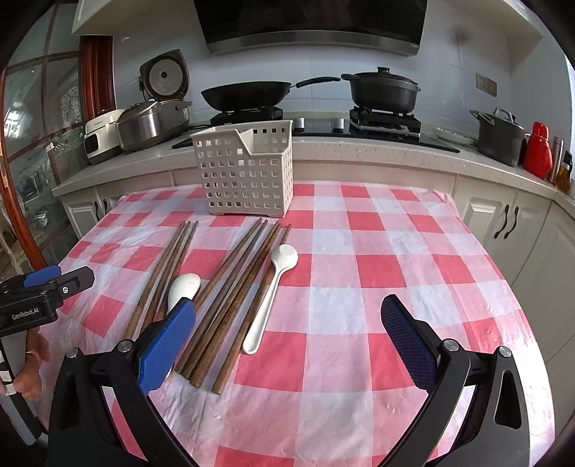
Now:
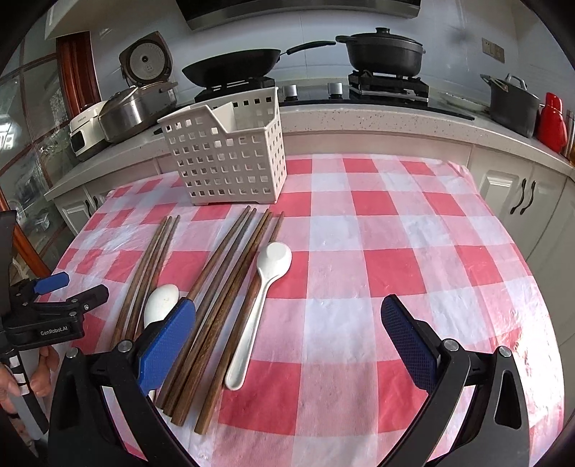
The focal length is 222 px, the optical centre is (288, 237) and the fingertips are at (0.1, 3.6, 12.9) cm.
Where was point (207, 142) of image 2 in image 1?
[232, 160]
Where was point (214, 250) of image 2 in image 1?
[232, 249]
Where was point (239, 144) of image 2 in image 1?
[259, 165]
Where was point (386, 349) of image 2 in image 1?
[374, 325]
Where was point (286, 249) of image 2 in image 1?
[294, 250]
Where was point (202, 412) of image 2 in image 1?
[220, 374]
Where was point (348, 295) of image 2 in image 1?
[343, 286]
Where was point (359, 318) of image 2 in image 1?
[352, 301]
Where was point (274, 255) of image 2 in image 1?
[285, 252]
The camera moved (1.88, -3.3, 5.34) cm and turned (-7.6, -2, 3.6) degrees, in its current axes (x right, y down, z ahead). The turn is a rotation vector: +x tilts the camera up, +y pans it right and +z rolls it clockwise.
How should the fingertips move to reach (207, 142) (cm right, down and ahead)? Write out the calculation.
In image 1: (232, 160)
Lens distortion: too large to triangulate
Depth ≈ 24.6 cm
Right of the camera ≈ -10.2 cm
Down from the camera ≈ -11.9 cm
From the fingertips = (right, down, depth) - fingertips = (-10.2, -11.9, 24.6) - (0.1, 3.6, 12.9) = (-10.3, -15.5, 11.7) cm
If I closed now, would that point be between the fingertips? no
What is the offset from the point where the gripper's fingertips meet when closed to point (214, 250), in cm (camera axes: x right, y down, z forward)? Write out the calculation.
In image 1: (232, 249)
Lens distortion: small
Without the rotation = (232, 249) rotated by (7.6, 2, -3.6) degrees = (240, 223)
Parallax in y = 223 - 250 = -27 px
Pixels from centre = 223 - 237 = -14 px
Depth = (focal length × move down - pixels from centre × move ahead) / parallax = (222 × (-3.3) - (-14) × 5.34) / (-27) = (-732.6 - (-74.76)) / (-27) = -657.84 / (-27) = 24.4 cm
Right of the camera ≈ -8.5 cm
Down from the camera ≈ 1.5 cm
From the fingertips = (right, down, depth) - fingertips = (-8.5, 1.5, 24.4) - (0.1, 3.6, 12.9) = (-8.6, -2.1, 11.5) cm
If I closed now, would that point be between the fingertips? no
